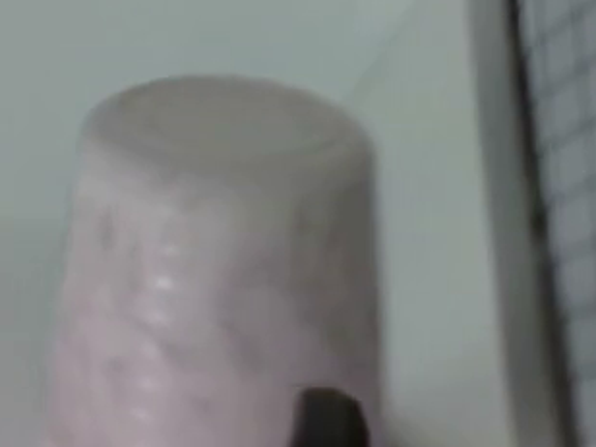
When the spot at [432, 235] and the spot at [544, 80] are compared by camera distance, the farther is the spot at [432, 235].
Seen from the camera, the spot at [227, 68] lies further off than the spot at [558, 415] by about 269 millimeters.
The camera is separated from the spot at [542, 271] by 789 millimeters.
